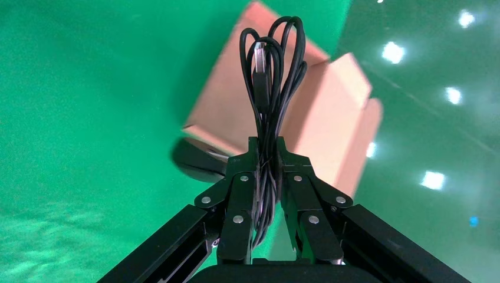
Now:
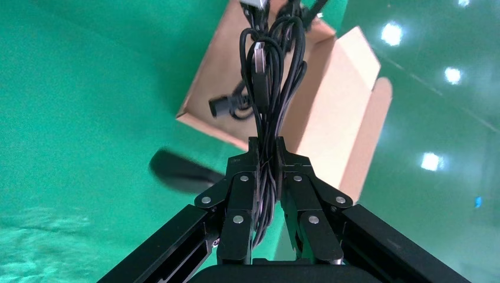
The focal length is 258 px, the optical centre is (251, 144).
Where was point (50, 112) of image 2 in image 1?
[74, 120]
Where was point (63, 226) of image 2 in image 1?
[79, 220]
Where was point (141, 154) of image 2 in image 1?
[150, 159]
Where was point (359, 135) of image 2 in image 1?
[351, 150]
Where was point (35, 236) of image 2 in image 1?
[55, 228]
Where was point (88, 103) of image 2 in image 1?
[107, 113]
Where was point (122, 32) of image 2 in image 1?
[139, 53]
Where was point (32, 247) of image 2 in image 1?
[50, 238]
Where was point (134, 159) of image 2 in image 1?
[144, 164]
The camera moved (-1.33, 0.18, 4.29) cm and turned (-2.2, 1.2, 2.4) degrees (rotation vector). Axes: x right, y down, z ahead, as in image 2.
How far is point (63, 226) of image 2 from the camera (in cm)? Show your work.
In image 1: (79, 220)
Lens distortion: small
With the camera's turn undone = (79, 220) rotated by (2.2, -1.2, -2.4) degrees = (76, 218)
Disparity in x = 76 - 63 = 13 px
Pixels from centre = 76 - 251 = -175 px
Depth = (focal length × move right - pixels from centre × move ahead) / disparity = (258 × (-1.33) - (-175) × 4.29) / 13 = (-343.14 - (-750.75)) / 13 = 407.61 / 13 = 31.4 cm
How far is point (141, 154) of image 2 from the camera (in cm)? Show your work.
In image 1: (150, 159)
Lens distortion: small
With the camera's turn undone = (150, 159) rotated by (2.2, -1.2, -2.4) degrees = (144, 154)
Disparity in x = 144 - 141 = 3 px, too small to triangulate
Depth by eye ≈ 35.8 cm
